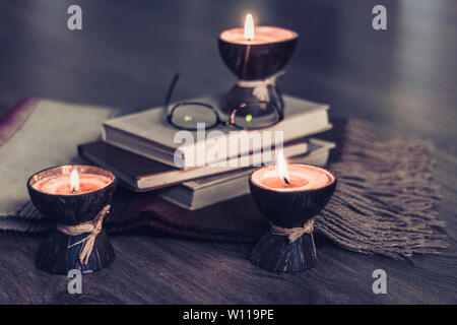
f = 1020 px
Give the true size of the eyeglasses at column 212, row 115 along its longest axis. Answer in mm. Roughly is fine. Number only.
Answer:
140
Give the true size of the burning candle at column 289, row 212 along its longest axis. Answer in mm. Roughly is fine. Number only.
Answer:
108
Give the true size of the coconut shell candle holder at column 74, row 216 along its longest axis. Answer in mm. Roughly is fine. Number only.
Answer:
102
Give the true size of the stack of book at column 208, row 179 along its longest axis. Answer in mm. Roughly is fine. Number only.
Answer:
279
